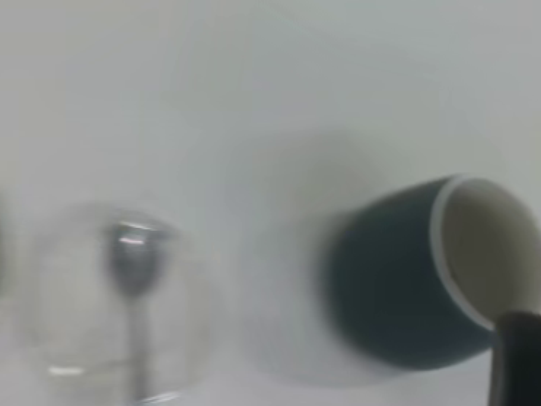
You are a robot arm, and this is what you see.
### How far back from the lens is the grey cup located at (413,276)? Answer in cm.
40.5 centimeters

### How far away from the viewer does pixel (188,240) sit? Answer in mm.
446 millimeters

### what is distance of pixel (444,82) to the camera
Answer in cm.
57.4 centimeters

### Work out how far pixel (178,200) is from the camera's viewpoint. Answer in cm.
45.0 centimeters

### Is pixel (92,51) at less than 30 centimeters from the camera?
no

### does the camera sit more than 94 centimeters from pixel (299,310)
no

